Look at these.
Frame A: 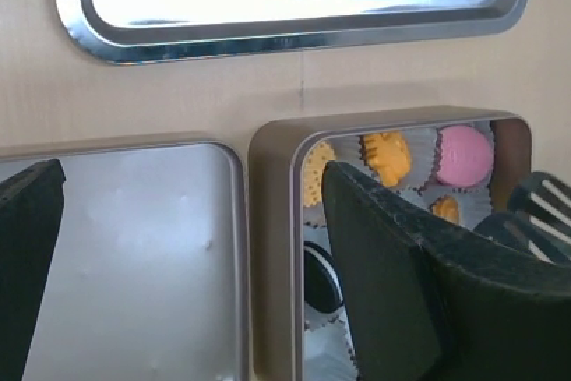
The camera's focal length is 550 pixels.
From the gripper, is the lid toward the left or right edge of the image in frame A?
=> left
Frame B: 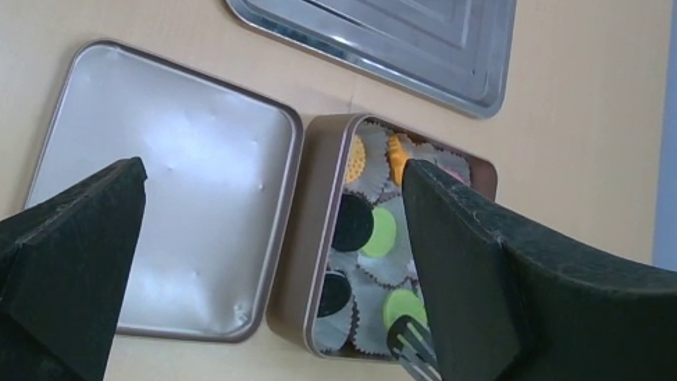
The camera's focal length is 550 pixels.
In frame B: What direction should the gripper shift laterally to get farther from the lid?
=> right
